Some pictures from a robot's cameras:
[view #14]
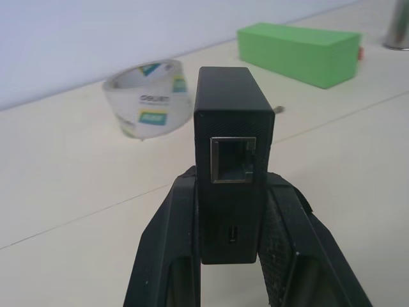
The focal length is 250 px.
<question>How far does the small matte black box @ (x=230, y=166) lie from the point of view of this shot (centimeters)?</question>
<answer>7.2 centimeters.</answer>
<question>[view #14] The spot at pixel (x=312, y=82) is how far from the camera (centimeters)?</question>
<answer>32.0 centimeters.</answer>
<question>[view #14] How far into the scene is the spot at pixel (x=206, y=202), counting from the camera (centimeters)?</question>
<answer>7.5 centimeters.</answer>
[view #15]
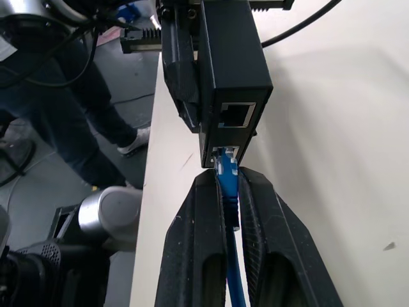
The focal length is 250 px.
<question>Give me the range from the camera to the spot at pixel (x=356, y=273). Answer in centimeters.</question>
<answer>14.8 centimeters.</answer>
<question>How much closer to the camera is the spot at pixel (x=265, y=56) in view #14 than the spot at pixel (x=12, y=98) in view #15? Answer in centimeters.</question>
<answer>27.8 centimeters.</answer>
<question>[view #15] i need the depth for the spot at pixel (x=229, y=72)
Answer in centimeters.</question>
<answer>8.0 centimeters.</answer>
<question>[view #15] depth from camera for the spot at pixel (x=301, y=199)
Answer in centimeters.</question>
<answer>18.0 centimeters.</answer>
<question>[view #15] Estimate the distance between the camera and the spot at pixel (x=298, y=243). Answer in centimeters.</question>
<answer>6.2 centimeters.</answer>
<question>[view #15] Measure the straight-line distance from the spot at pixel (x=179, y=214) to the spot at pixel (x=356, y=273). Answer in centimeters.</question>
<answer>13.4 centimeters.</answer>
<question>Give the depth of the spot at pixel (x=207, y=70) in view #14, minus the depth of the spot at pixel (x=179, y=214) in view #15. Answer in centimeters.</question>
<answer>2.9 centimeters.</answer>
